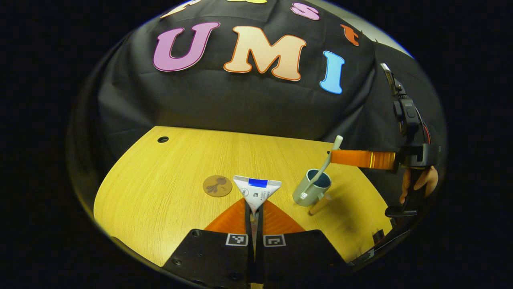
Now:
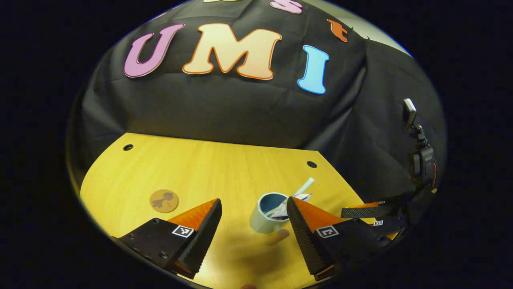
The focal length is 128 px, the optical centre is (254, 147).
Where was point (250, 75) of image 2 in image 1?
[282, 76]
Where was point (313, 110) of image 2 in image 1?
[332, 108]
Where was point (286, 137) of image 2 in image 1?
[309, 131]
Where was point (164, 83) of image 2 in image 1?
[202, 79]
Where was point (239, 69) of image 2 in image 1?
[273, 70]
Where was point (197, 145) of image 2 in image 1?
[234, 136]
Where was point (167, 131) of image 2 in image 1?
[203, 124]
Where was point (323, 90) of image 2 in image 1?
[340, 91]
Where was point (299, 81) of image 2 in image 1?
[321, 82]
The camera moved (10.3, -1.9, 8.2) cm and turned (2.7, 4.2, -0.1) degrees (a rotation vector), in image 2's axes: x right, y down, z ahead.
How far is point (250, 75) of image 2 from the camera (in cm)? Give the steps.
In image 1: (282, 76)
Lens distortion: too large to triangulate
Depth ~ 41.6 cm
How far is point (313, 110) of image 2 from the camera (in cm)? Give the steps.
In image 1: (332, 108)
Lens distortion: too large to triangulate
Depth ~ 54.9 cm
